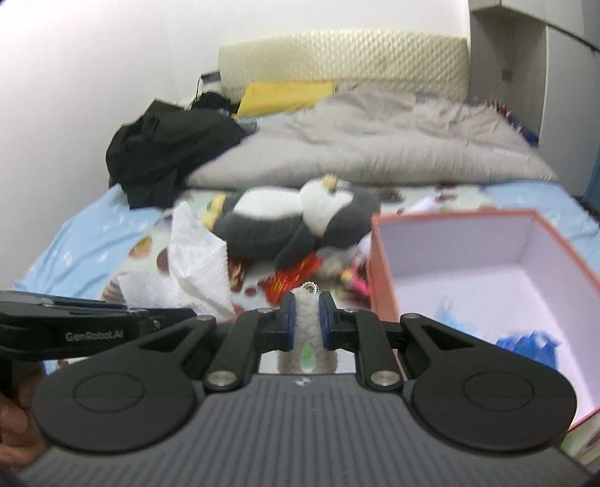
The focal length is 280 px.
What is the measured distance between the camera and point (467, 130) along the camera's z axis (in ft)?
3.111

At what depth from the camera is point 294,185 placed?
69.5 centimetres

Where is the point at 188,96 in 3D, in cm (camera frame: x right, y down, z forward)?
(-95.1, -111.5, 195.1)

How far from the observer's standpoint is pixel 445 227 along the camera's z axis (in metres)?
0.383

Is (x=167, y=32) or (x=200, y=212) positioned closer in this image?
(x=200, y=212)

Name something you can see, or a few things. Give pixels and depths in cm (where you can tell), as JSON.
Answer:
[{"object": "open pink box", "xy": [379, 262]}, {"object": "fuzzy white hair tie", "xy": [306, 311]}, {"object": "panda plush", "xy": [296, 221], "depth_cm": 46.2}]

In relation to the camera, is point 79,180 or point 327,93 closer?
point 79,180

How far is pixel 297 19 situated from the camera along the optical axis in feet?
5.085

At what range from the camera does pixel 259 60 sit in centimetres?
169.7

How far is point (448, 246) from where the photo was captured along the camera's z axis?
0.400m

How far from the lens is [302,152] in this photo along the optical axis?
752mm

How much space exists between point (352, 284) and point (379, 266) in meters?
0.094

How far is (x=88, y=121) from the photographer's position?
1106mm

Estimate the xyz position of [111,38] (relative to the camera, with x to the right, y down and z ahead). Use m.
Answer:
(-1.197, -1.207, 1.085)

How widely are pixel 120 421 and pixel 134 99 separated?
2004 millimetres

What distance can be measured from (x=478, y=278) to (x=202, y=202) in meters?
0.666

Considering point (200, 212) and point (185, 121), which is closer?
point (200, 212)

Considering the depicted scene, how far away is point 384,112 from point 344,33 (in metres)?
0.978
